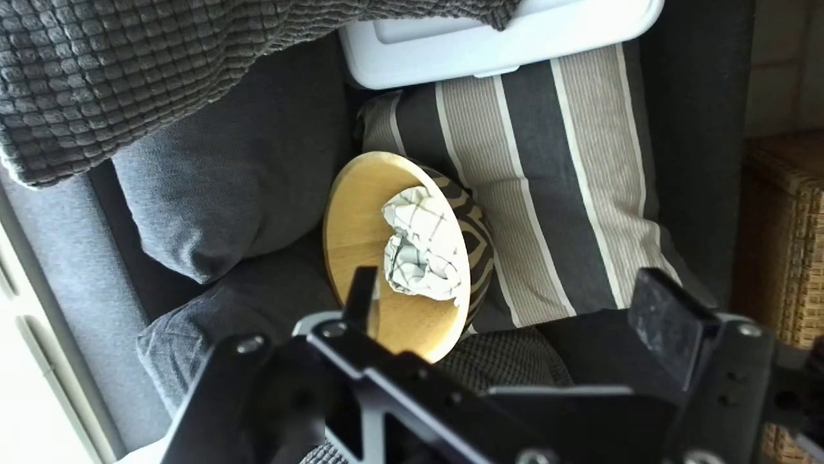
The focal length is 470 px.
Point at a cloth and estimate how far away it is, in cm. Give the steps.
Pixel: (421, 247)
Endpoints: (418, 186), (425, 296)
Size in the image = √((425 - 418)² + (296 - 186)²) = 110 px
Physical size ≈ 16.7 cm
Distance = focal length · physical size / size in the image = 470 · 16.7 / 110 = 71.4 cm
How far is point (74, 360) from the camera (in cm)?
68.7
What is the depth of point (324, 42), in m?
0.642
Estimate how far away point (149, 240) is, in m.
0.604
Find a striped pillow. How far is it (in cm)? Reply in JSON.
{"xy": [530, 133], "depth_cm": 66.2}
